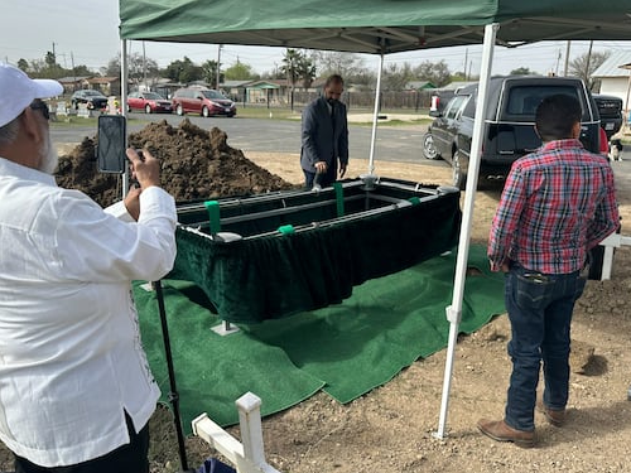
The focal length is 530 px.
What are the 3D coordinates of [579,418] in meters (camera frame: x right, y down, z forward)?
(1.50, 1.03, 3.01)

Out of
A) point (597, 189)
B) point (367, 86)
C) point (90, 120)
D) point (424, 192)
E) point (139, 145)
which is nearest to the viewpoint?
point (597, 189)

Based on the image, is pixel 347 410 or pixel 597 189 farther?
pixel 347 410

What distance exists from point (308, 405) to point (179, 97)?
27.7 m

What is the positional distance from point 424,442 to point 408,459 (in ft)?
0.59

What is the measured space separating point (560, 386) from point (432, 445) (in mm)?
764

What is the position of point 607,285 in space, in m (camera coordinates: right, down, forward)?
(2.69, 0.45, 4.89)

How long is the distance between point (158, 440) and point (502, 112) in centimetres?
655

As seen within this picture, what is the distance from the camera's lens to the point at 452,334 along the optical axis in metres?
2.75

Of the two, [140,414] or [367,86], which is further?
[367,86]

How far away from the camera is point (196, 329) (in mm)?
3889

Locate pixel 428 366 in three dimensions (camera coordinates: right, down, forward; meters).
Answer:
(0.76, 0.87, 3.57)

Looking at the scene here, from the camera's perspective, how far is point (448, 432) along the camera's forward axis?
2882 mm

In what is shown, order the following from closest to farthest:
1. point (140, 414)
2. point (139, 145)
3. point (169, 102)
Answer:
point (140, 414) → point (139, 145) → point (169, 102)

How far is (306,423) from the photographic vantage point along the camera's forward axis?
2970 millimetres

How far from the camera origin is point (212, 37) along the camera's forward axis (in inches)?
184

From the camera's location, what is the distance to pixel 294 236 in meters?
3.72

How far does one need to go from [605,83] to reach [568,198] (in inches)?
1350

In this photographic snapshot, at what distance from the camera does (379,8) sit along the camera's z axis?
264cm

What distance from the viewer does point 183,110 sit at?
2871 cm

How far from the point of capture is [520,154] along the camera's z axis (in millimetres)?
7600

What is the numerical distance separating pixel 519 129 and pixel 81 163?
666 cm

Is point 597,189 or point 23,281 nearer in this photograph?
point 23,281
